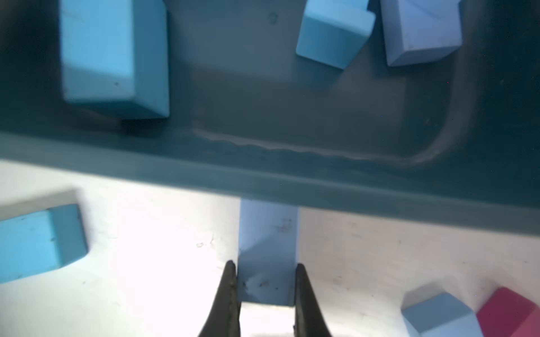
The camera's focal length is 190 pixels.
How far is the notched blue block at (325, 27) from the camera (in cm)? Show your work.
Physical size ≈ 3.0 cm
Opposite edges: (302, 21), (368, 38)
Size in the image = √((368 − 302)² + (38 − 21)²) = 68 px
Distance = focal length × physical size ÷ size in the image = 190 × 3.0 ÷ 68 = 8.4 cm
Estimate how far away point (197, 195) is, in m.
0.107
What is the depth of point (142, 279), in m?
0.106
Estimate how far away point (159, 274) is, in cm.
10.7
